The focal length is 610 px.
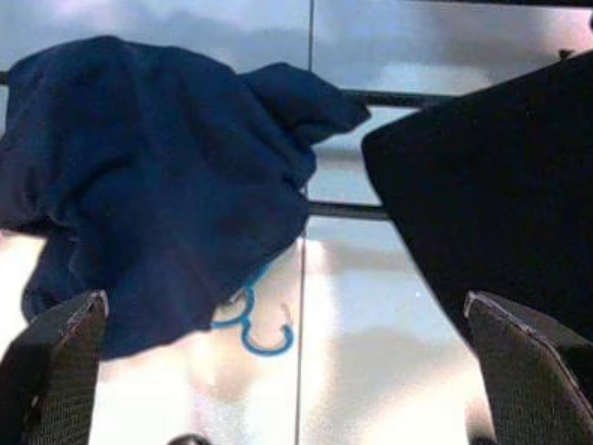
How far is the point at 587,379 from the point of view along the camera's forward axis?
84mm

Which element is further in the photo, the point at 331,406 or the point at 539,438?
the point at 331,406

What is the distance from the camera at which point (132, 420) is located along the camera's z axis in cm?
66.3

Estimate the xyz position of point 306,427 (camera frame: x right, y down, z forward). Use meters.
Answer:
(0.010, 0.223, 0.659)

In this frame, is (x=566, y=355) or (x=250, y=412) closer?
(x=566, y=355)

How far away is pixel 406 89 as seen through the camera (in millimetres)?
707

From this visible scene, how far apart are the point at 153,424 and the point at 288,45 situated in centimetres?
45.6

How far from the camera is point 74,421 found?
0.288 feet

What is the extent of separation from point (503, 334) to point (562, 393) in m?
0.020

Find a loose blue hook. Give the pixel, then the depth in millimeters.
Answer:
(268,351), 669 millimeters

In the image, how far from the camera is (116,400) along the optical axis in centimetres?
66.9

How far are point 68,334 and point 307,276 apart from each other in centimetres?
59.2

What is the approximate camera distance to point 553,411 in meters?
0.087

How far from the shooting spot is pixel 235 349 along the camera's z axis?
0.675 metres

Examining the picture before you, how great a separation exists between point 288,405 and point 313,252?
17.1cm

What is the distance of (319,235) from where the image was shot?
0.691 metres

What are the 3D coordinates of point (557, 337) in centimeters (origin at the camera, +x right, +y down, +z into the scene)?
(3.9, 1.7, 9.3)
